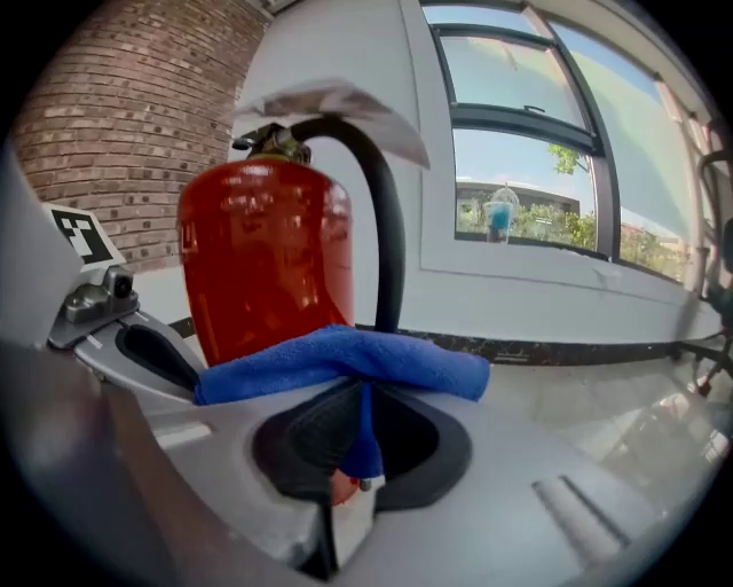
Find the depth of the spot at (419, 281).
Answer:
Relative to the camera, the spot at (419, 281) sits at a depth of 51.4 centimetres.
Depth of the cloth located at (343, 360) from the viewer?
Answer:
The depth at the cloth located at (343, 360) is 9.3 centimetres.
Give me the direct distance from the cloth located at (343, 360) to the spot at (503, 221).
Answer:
Between the cloth located at (343, 360) and the spot at (503, 221), the distance is 56.9 centimetres.
